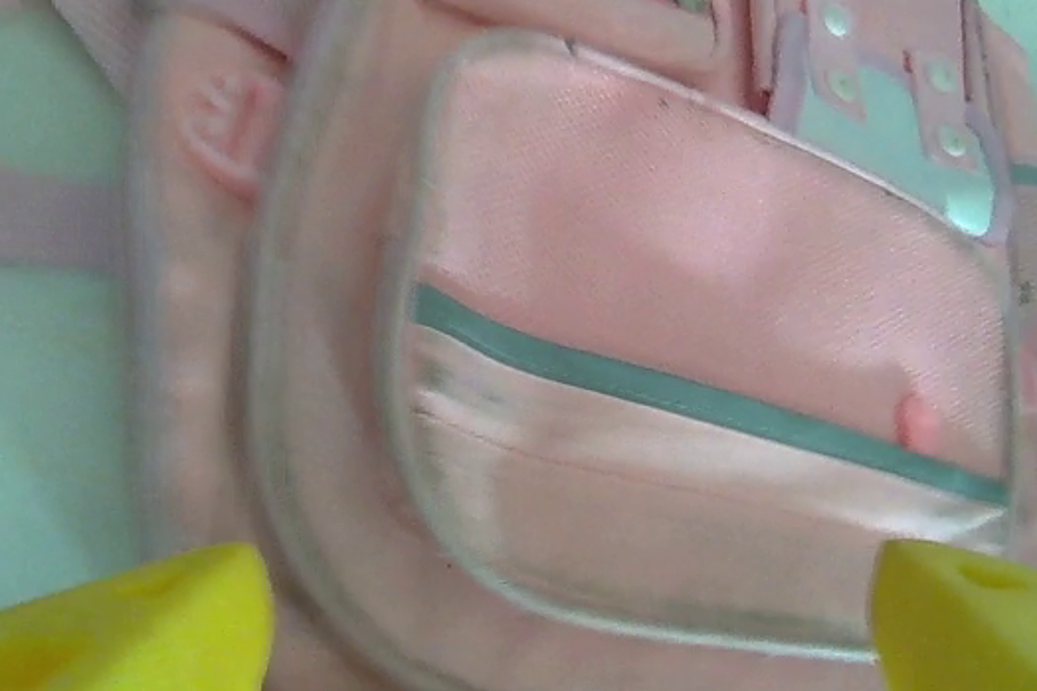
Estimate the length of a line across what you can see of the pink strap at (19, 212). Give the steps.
Actual size ≈ 2.4 cm
Edges: (12, 261), (26, 175)
Size in the image = √((26 − 12)² + (261 − 175)²) = 87 px
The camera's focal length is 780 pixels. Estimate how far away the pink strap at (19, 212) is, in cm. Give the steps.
Distance from the camera = focal length × actual size ÷ size in the image = 780 × 2.4 ÷ 87 = 21.5 cm
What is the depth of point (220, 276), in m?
0.195
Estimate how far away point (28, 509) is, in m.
0.193
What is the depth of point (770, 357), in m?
0.227
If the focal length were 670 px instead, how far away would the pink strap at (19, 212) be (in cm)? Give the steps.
Distance from the camera = focal length × actual size ÷ size in the image = 670 × 2.4 ÷ 87 = 18.5 cm
